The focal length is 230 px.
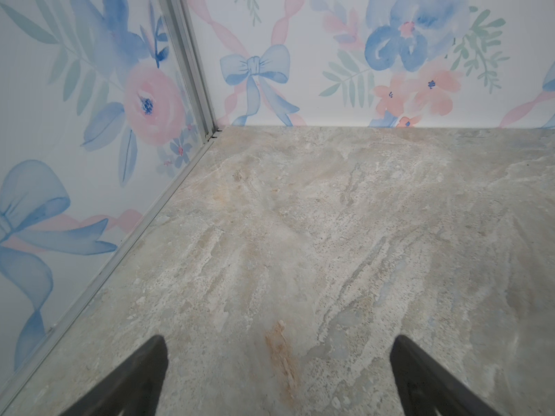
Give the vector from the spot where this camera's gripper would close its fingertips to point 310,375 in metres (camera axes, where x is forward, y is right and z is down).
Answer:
(0.081, 0.024, 0.066)

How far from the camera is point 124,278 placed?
0.255m

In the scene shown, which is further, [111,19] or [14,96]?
[111,19]

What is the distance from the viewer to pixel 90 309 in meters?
0.233

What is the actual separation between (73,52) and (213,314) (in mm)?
324

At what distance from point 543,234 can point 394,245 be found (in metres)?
0.158

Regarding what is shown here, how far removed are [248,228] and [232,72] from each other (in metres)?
0.349

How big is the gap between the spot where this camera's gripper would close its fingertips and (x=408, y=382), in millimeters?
47

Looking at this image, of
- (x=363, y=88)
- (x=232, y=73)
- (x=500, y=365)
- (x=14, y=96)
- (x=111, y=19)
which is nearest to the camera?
(x=500, y=365)

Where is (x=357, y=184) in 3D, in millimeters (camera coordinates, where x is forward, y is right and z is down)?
(332, 115, -30)

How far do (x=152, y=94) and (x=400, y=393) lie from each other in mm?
479

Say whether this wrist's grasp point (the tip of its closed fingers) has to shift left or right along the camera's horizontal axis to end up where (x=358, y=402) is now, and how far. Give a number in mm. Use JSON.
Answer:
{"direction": "right", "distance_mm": 56}

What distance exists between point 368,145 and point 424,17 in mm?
199

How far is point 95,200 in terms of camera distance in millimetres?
316

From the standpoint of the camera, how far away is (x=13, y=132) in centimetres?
23.0

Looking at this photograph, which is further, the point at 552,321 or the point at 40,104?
the point at 40,104

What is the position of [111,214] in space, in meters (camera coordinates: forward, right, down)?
(0.338, -0.237, 0.009)

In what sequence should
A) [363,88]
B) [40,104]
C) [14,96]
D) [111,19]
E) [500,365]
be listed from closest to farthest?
[500,365]
[14,96]
[40,104]
[111,19]
[363,88]

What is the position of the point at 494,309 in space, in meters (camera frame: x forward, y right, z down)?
(0.194, 0.187, 0.081)

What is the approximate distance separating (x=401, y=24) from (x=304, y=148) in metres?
0.243

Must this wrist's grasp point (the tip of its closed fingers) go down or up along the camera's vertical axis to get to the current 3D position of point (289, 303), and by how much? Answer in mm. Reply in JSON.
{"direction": "down", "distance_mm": 31}

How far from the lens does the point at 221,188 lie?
355mm

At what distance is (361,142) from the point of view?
1.361 ft

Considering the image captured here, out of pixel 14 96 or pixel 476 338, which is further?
pixel 14 96

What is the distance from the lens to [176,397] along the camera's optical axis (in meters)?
0.173

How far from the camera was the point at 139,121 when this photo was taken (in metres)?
0.382

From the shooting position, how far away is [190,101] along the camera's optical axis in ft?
1.645
